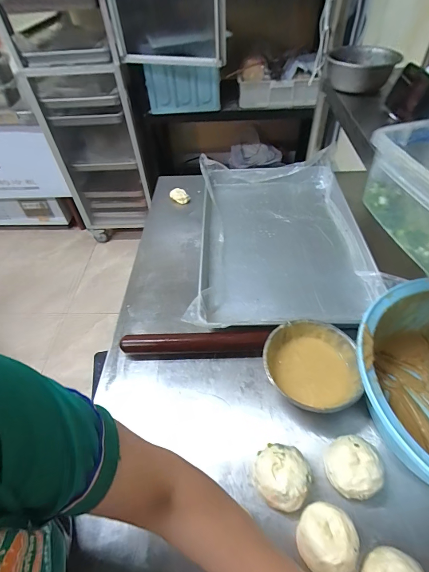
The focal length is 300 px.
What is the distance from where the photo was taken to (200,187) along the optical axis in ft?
3.456

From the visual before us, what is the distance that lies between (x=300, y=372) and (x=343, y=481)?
17.5 cm

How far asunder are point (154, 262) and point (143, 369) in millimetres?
307

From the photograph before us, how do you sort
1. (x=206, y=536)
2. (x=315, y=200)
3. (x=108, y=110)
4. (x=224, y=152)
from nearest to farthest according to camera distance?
(x=206, y=536)
(x=315, y=200)
(x=108, y=110)
(x=224, y=152)

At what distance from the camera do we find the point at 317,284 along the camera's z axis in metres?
0.719

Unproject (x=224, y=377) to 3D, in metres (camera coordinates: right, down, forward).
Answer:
(0.020, 0.177, 0.587)

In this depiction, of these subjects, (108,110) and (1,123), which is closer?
(108,110)

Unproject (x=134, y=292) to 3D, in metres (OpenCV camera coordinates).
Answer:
(-0.195, 0.017, 0.744)

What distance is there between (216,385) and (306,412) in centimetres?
16.7

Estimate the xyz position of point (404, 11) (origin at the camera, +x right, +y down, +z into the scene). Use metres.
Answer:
(0.685, -0.987, 1.095)

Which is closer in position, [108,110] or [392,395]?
[392,395]

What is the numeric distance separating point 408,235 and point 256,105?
5.101 ft

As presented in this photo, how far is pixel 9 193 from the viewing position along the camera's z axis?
7.572 feet

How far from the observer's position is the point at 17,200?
7.850 feet

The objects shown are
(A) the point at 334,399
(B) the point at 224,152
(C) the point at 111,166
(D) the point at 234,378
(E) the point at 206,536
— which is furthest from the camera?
(B) the point at 224,152

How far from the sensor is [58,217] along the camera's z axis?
2440 millimetres

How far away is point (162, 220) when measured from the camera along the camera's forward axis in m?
0.952

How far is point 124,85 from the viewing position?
154.4 centimetres

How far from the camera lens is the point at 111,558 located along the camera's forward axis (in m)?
0.426

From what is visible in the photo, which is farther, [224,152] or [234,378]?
[224,152]

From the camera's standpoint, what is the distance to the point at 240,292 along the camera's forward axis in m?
0.724

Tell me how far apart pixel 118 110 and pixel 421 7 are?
4.410 ft

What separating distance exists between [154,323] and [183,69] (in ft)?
4.057
